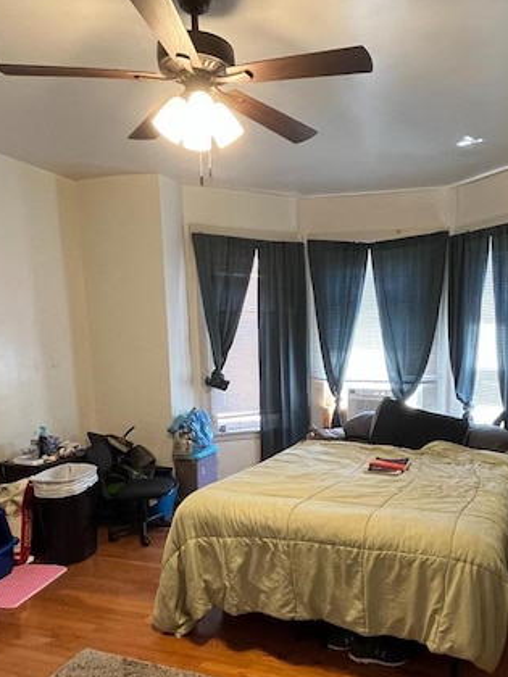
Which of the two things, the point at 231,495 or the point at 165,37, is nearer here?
the point at 165,37

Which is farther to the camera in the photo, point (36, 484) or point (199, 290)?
point (199, 290)

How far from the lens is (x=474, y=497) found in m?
2.61

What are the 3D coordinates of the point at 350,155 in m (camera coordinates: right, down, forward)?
(0.69, -1.18, 3.96)

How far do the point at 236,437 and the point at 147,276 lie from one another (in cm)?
156

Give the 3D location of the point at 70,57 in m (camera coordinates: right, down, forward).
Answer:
(-0.76, -1.16, 2.76)

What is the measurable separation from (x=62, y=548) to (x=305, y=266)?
3.08 metres

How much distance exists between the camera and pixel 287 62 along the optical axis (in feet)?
6.60

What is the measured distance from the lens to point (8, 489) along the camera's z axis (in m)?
3.61

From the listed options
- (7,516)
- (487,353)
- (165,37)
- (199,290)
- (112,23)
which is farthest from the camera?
(199,290)

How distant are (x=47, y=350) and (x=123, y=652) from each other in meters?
2.63

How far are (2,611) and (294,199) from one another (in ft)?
12.9

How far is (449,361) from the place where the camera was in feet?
14.7

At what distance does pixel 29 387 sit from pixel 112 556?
1.46m

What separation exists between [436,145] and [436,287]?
3.89 ft

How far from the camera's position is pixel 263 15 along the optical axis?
2387 mm

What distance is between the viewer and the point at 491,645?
6.17 feet

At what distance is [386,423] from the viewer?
4.14 m

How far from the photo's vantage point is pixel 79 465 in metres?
3.83

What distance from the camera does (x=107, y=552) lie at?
3.71 meters

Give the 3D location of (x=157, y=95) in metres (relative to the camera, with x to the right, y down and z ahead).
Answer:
(-0.46, -1.18, 3.18)

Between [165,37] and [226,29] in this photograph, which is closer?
[165,37]

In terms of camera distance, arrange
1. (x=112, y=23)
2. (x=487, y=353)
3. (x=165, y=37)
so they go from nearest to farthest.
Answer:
1. (x=165, y=37)
2. (x=112, y=23)
3. (x=487, y=353)
